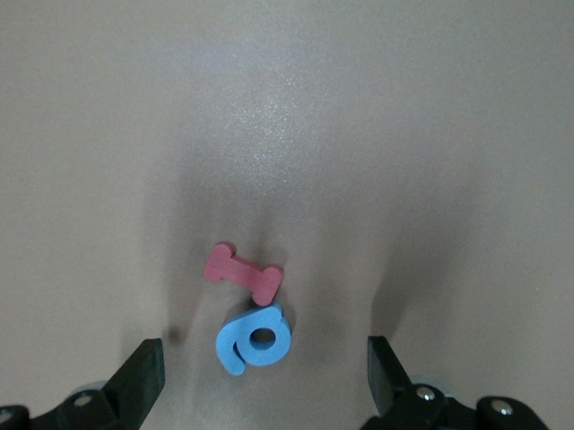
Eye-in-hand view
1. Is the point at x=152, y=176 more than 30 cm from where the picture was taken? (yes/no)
No
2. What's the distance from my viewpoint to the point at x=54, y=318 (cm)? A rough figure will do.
16
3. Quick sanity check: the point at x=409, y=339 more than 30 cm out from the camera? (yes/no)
No
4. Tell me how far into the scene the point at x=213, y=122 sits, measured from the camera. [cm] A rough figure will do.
15
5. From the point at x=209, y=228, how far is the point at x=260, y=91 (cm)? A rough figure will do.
6
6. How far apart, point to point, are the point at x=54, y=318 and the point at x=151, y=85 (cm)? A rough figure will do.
11
